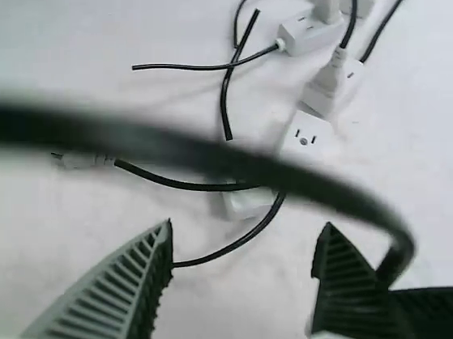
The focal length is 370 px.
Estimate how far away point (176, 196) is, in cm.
23.7
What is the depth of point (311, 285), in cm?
21.7
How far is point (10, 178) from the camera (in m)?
0.243
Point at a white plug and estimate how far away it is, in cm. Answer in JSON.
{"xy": [335, 83], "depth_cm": 25.1}
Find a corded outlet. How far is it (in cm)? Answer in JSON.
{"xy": [302, 33], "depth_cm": 27.6}
